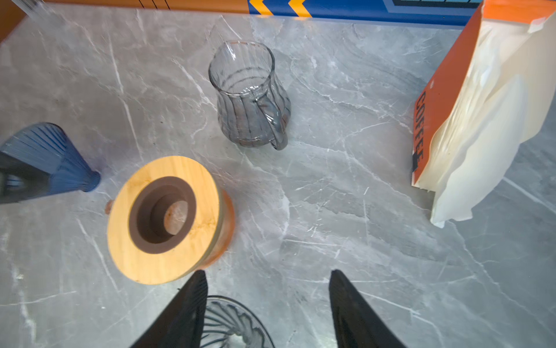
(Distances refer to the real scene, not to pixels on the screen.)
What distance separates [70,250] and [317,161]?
359 mm

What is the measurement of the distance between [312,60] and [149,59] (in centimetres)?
31.5

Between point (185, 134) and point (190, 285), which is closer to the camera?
point (190, 285)

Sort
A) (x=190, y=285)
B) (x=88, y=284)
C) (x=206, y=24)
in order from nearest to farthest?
(x=190, y=285), (x=88, y=284), (x=206, y=24)

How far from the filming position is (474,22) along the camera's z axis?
18.0 cm

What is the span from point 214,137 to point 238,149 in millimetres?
47

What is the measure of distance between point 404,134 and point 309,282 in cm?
22.5

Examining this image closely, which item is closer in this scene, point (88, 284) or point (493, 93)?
point (493, 93)

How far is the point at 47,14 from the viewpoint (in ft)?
1.581

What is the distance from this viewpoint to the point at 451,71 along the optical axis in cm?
20.1

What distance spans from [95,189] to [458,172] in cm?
45.9

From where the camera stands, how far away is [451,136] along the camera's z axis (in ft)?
0.622

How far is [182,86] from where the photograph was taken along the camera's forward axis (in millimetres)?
350

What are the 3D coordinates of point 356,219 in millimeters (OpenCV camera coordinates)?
(105, 60, 242)

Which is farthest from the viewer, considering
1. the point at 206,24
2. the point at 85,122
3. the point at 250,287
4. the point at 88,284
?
the point at 206,24

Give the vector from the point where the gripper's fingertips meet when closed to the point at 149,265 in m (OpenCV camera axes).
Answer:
(-0.094, 0.021, 0.058)

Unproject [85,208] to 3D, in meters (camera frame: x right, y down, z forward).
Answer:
(-0.273, 0.057, 0.288)

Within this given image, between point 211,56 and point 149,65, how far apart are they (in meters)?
0.124

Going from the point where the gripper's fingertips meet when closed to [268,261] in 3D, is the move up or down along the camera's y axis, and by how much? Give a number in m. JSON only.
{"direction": "down", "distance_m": 0.055}

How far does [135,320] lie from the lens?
0.230m

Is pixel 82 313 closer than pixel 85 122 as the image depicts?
Yes

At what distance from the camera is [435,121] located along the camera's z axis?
0.689 ft

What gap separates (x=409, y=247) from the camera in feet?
0.740

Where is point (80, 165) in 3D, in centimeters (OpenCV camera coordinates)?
(-25.4, -0.4, 26.1)

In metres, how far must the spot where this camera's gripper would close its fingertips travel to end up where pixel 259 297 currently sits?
0.158

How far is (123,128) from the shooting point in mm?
332

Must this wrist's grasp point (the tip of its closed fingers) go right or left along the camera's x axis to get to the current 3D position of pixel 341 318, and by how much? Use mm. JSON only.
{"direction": "right", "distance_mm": 32}
